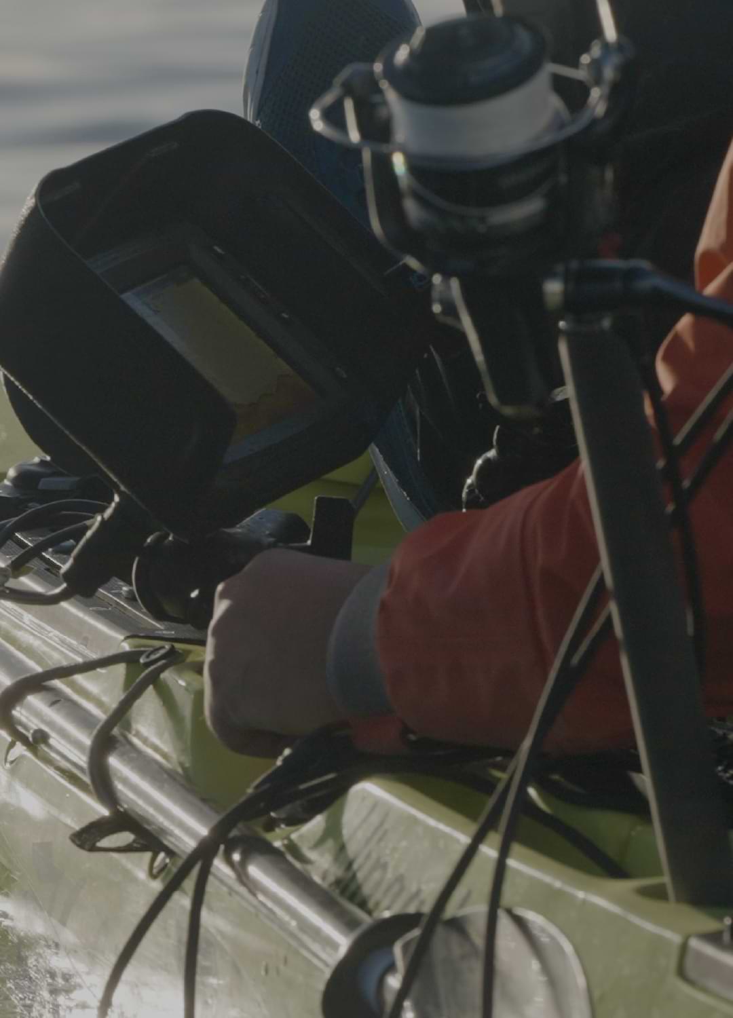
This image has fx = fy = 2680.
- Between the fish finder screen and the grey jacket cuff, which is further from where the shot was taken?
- the fish finder screen
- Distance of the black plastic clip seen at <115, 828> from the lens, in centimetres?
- 131 centimetres
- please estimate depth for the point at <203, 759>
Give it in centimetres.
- 132 centimetres
